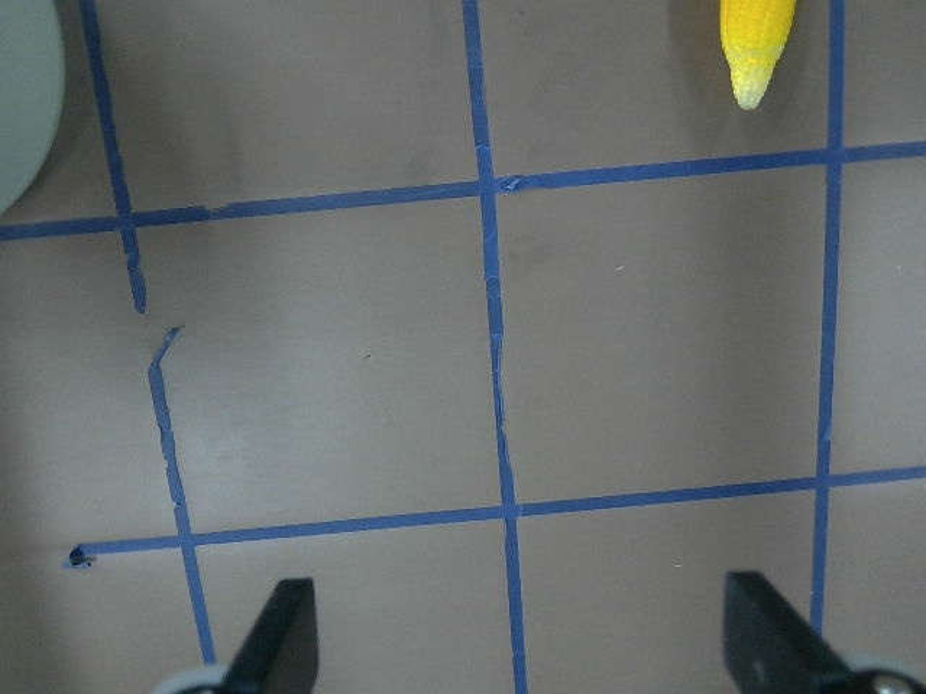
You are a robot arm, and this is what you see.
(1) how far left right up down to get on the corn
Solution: 158 mm right; 225 mm up
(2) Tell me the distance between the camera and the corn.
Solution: Approx. 399 mm
